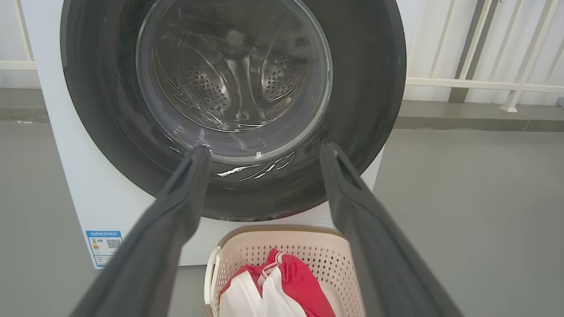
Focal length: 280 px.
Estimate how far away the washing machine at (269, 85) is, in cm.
42.2
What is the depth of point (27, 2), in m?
0.375
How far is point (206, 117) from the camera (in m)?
0.517
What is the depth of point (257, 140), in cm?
53.0
